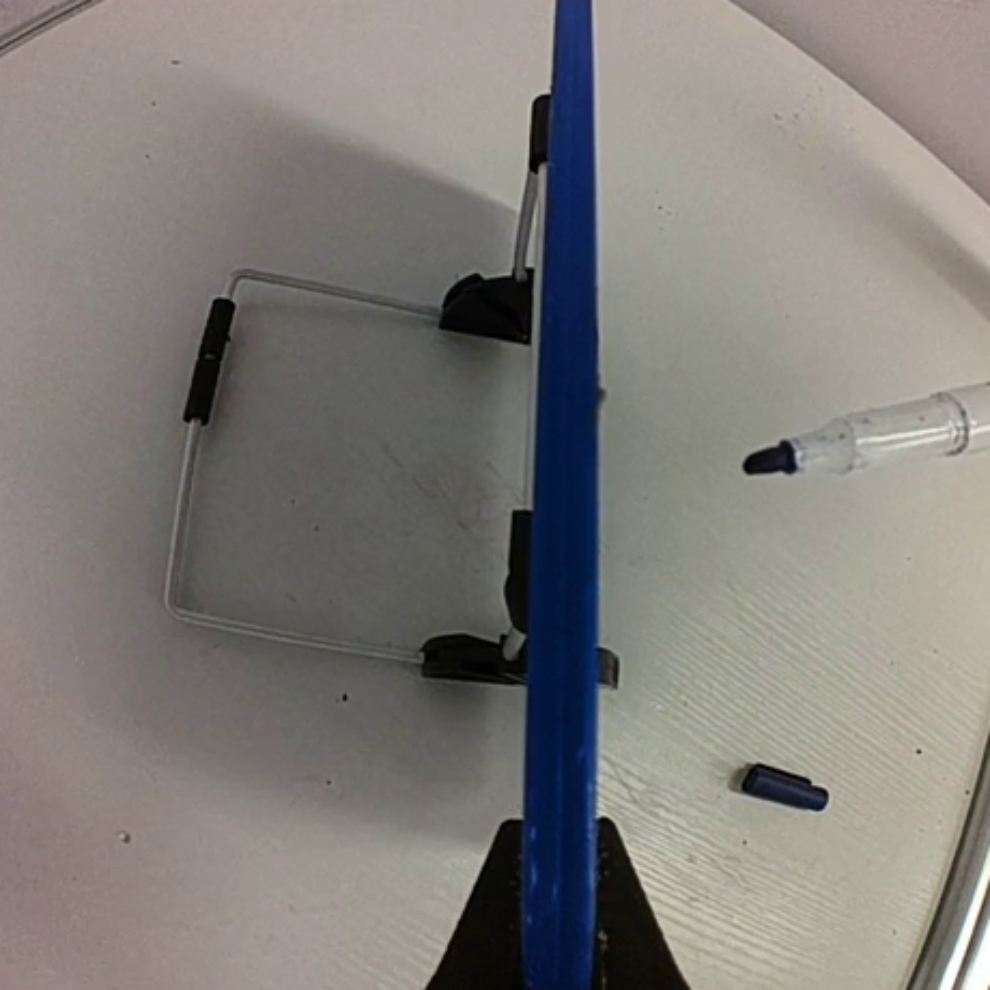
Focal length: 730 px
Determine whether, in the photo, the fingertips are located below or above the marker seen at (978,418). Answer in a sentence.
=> The fingertips appear below the marker seen at (978,418) in the photo.
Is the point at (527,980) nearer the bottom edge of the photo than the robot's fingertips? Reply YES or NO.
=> YES.
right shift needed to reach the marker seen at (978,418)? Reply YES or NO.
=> YES.
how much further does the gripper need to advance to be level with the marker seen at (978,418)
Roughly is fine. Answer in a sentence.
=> To be level with the marker seen at (978,418), the gripper must still advance 1 inch.
